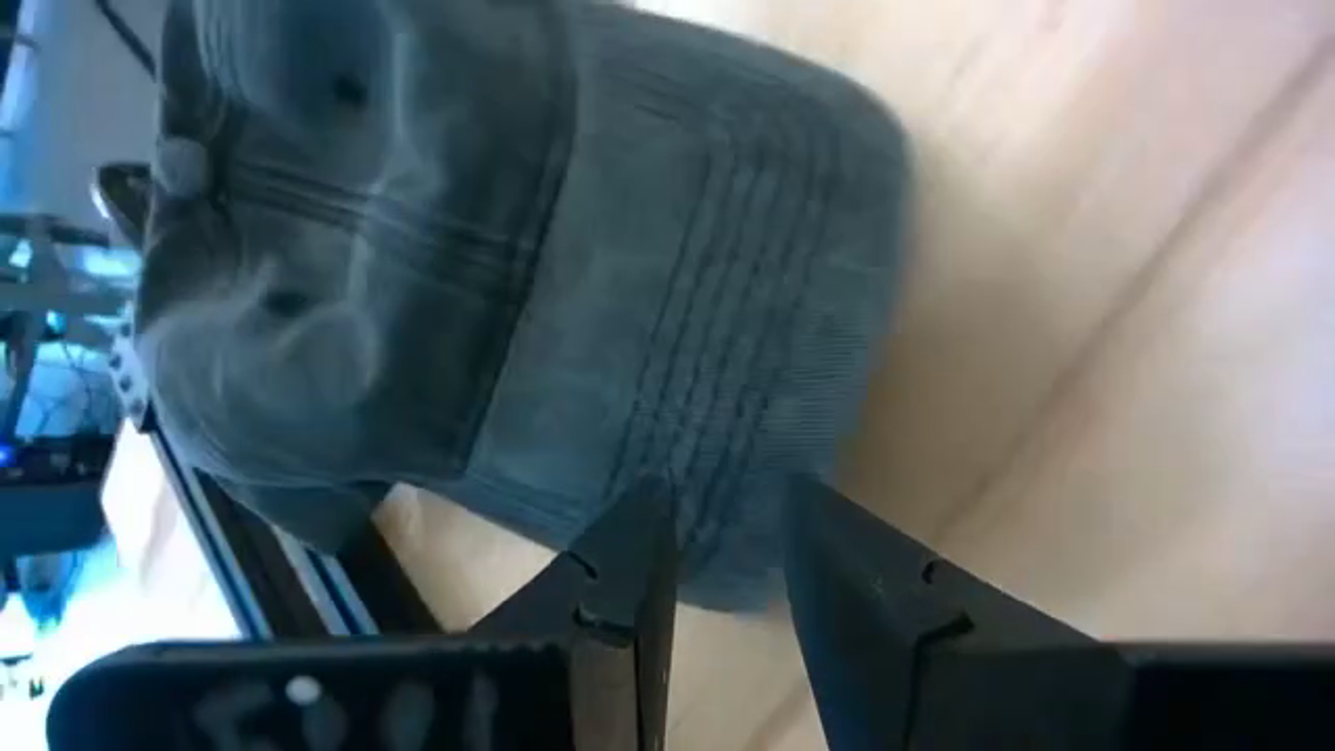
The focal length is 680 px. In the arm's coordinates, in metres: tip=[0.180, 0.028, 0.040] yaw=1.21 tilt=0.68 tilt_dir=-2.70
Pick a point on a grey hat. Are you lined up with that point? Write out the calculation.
Grey hat: at (522, 243)
Going straight down, the gripper lands at: (846, 485)
Offset right in the picture ≈ -0.044 m
Offset up in the picture ≈ 0.050 m
Picture right, in the arm's axes = (cos(yaw), sin(yaw)) = (cos(1.21), sin(1.21)) = (0.353, 0.936)
Picture up, in the arm's axes = (-sin(yaw), cos(yaw)) = (-0.936, 0.353)
Move = offset right * picture right + offset up * picture up = -0.044 * (0.353, 0.936) + 0.050 * (-0.936, 0.353) = (-0.062, -0.024) m
Target = tip + move = (0.180, 0.028) + (-0.062, -0.024) = (0.118, 0.004) m
Distance to move = sqrt((-0.062)^2 + (-0.024)^2) = 0.066 m
Lined up (within 0.02 m)? 0.066 >= 0.02, so no
